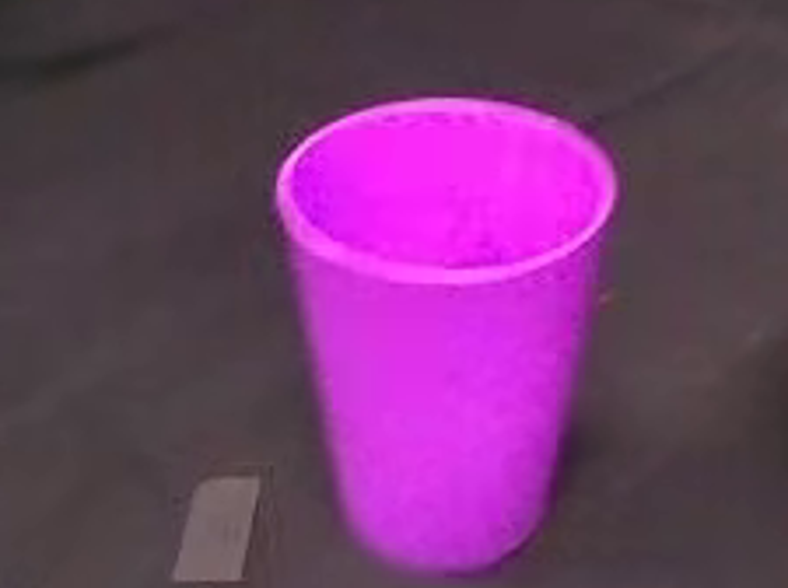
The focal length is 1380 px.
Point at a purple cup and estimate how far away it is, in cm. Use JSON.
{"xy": [446, 316], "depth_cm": 24.1}
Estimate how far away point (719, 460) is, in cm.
31.4
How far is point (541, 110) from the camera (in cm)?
45.9
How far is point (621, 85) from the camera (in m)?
0.475
